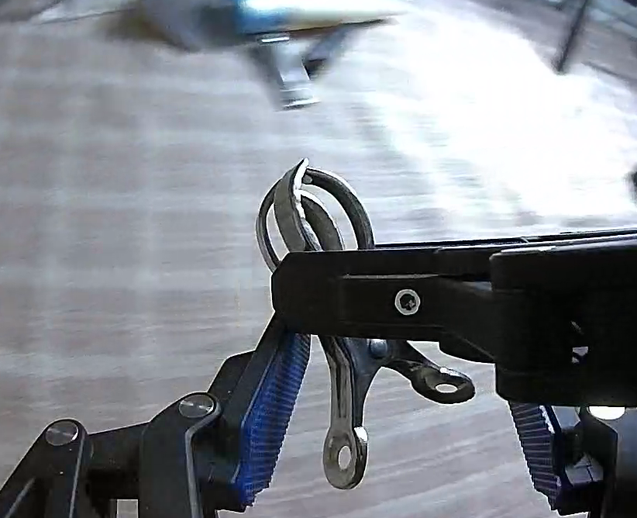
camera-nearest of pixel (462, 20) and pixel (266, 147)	pixel (266, 147)
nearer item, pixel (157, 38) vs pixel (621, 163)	pixel (157, 38)
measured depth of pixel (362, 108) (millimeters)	291
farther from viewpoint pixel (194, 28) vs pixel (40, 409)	pixel (194, 28)
